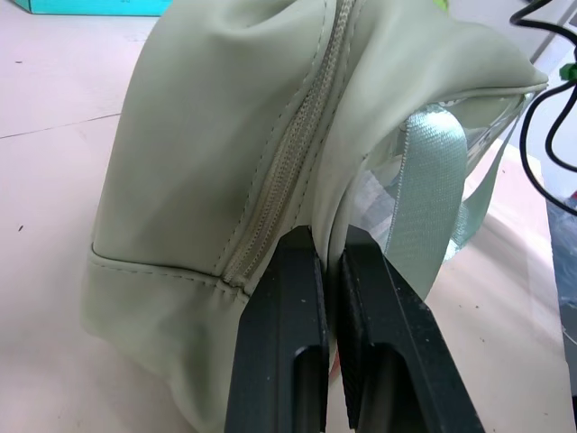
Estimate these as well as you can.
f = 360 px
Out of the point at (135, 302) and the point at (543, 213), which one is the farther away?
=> It would be the point at (543, 213).
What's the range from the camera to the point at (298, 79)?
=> The depth is 3.5 inches.
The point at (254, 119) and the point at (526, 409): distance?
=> Just about 9.4 inches.
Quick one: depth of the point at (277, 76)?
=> 3.5 inches or so.
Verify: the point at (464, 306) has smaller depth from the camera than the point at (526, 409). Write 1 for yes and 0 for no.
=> 0
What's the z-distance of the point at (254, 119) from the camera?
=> It's about 3.8 inches away.
